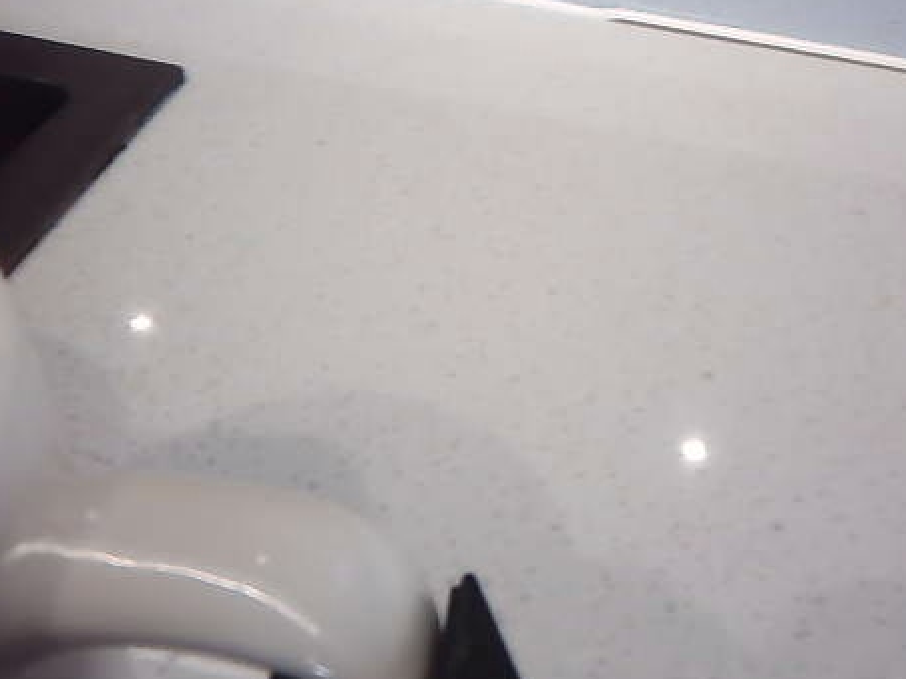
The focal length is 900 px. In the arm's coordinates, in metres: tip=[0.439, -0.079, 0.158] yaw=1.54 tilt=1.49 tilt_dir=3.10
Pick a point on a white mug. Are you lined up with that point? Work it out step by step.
White mug: at (251, 562)
Spot straight below the gripper: below the image
Offset right in the image: about -0.016 m
Offset up in the image: about -0.003 m
Image right, in the arm's axes = (cos(yaw), sin(yaw)) = (cos(1.54), sin(1.54)) = (0.031, 1.000)
Image up, in the arm's axes = (-sin(yaw), cos(yaw)) = (-1.000, 0.031)
Move = offset right * image right + offset up * image up = -0.016 * (0.031, 1.000) + (-0.003) * (-1.000, 0.031) = (0.003, -0.016) m
Goal = tip + move = (0.439, -0.079) + (0.003, -0.016) = (0.442, -0.095) m
Distance to move = sqrt(0.003^2 + (-0.016)^2) = 0.016 m
Lined up (within 0.02 m)? 0.016 < 0.02, so yes
